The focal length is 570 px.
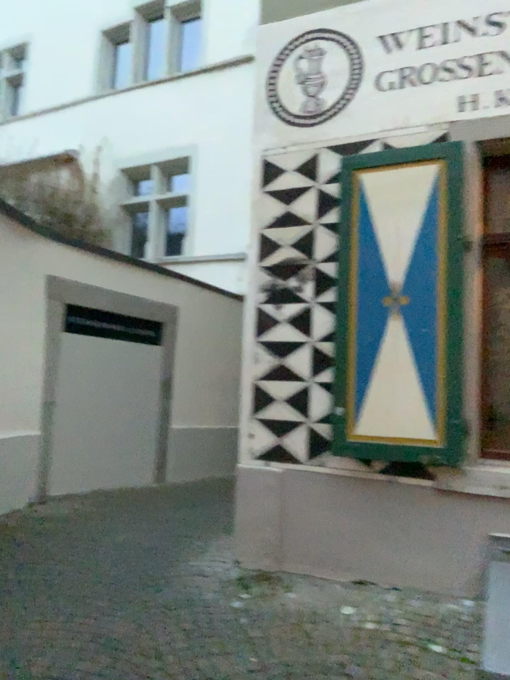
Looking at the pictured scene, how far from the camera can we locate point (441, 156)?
346cm

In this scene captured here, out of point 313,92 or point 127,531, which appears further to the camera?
point 127,531

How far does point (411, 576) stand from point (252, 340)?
178 centimetres

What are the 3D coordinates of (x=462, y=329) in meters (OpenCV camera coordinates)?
(1.21, -0.02, 3.30)

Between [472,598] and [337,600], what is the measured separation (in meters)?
0.73

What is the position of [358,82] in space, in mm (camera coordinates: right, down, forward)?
(700, -1673, 3803)

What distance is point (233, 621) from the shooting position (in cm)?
294

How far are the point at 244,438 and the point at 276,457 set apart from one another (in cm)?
26

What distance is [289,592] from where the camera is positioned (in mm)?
3299

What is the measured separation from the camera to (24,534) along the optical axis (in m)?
4.02

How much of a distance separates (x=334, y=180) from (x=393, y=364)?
128 centimetres

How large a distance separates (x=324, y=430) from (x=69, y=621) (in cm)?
180

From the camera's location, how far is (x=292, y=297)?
387 centimetres

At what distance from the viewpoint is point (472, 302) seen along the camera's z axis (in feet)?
10.8

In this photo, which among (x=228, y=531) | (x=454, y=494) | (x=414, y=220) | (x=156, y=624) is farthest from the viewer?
(x=228, y=531)

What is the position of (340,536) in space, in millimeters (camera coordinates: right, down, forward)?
(536, 1272, 3547)

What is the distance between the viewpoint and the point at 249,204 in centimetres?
416

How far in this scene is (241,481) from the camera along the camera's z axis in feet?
12.5

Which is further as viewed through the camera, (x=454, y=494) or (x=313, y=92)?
(x=313, y=92)

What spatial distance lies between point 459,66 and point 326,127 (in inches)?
35.1

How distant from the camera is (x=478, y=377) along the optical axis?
330 centimetres

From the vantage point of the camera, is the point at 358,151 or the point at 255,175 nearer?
the point at 358,151

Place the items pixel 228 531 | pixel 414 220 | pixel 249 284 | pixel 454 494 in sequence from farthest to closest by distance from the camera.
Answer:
pixel 228 531 > pixel 249 284 > pixel 414 220 > pixel 454 494
